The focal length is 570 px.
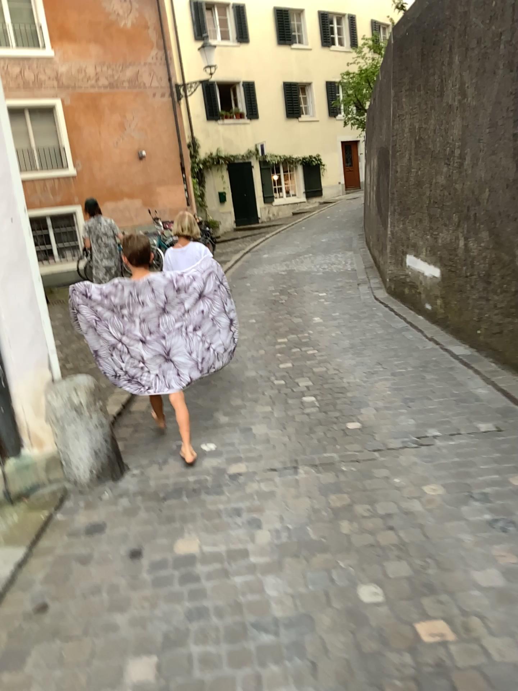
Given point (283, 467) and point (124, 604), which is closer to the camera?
point (124, 604)

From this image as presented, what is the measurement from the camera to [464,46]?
4.26 metres

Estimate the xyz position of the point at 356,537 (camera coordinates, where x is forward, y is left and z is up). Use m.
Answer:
(2.33, -0.39, -0.79)

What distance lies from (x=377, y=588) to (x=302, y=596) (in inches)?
10.6

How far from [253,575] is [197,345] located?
1.37 m

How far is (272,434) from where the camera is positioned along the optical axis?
339 centimetres

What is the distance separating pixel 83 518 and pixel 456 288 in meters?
3.32

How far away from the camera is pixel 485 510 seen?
241 cm

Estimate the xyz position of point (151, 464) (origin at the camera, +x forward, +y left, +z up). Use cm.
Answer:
(314, 60, -66)

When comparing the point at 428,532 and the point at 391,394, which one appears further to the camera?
the point at 391,394

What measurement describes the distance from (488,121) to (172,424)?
2.95m

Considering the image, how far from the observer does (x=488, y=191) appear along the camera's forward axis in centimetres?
399

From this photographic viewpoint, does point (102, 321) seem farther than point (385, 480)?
Yes

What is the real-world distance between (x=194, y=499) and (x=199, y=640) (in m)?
0.89

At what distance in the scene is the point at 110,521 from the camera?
2.60m

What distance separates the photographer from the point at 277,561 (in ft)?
7.31

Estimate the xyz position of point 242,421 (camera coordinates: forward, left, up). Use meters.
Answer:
(3.63, 0.11, -0.49)

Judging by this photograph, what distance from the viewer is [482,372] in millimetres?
3943

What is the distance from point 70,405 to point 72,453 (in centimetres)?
25

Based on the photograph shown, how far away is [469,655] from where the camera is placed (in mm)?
1728

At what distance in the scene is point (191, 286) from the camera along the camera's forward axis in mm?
3166

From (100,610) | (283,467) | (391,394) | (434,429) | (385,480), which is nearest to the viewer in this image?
(100,610)

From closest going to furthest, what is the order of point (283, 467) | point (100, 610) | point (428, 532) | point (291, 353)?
point (100, 610) → point (428, 532) → point (283, 467) → point (291, 353)
